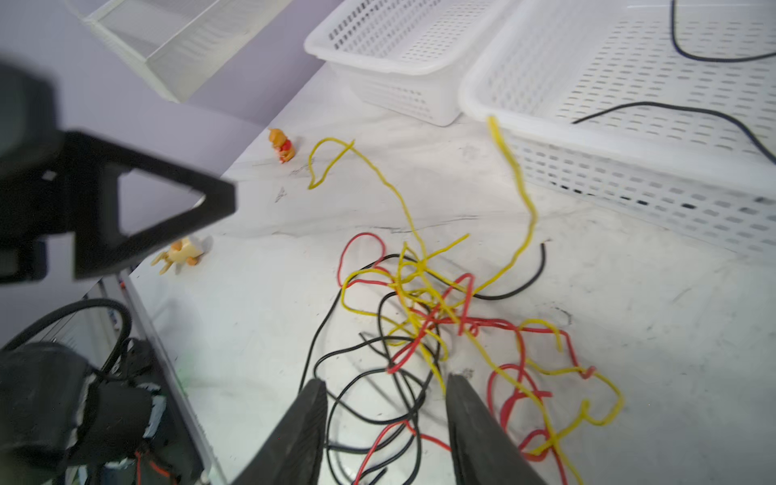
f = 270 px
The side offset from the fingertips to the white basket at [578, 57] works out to 23.2 cm to the right.
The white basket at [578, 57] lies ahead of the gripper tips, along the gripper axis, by 30.6 cm.
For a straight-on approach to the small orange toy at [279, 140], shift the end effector 15.8 cm to the left and 1.9 cm up.
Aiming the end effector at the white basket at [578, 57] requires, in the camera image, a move up.
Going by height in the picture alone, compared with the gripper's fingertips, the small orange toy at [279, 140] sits higher.
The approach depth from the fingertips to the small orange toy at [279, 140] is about 38.4 cm.
